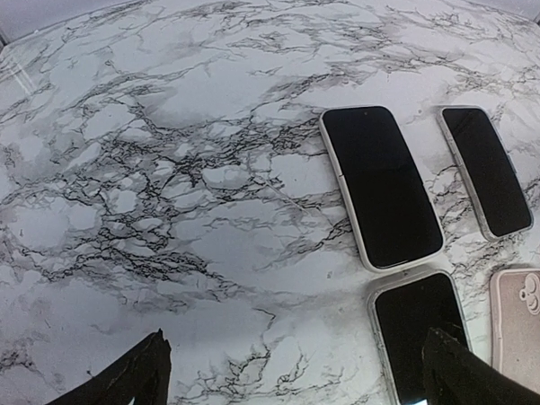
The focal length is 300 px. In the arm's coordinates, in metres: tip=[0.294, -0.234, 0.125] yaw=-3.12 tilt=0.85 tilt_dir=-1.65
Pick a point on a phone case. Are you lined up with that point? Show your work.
Phone case: pixel (519, 290)
Where the gripper would land, going straight down: (279, 337)
Offset right in the image ≈ 0.229 m
Offset up in the image ≈ 0.015 m
Image right, in the arm's axes = (cos(yaw), sin(yaw)) = (cos(-3.12), sin(-3.12)) = (-1.000, -0.022)
Image up, in the arm's axes = (-sin(yaw), cos(yaw)) = (0.022, -1.000)
Move = offset right × image right + offset up × image up = 0.229 × (-1.000, -0.022) + 0.015 × (0.022, -1.000) = (-0.229, -0.020) m
Goal = tip + move = (0.294, -0.234) + (-0.229, -0.020) = (0.065, -0.254) m
Distance to move = √((-0.229)² + (-0.020)²) = 0.230 m
Lined up (within 0.02 m)? 0.230 ≥ 0.02, so no
